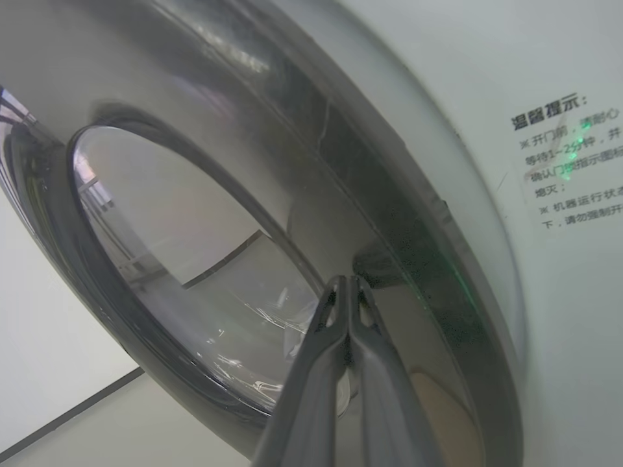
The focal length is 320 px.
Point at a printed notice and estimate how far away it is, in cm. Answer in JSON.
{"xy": [573, 151], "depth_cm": 8.8}
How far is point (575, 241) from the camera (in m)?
0.098
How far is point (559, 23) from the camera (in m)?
0.077
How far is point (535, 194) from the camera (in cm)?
9.6
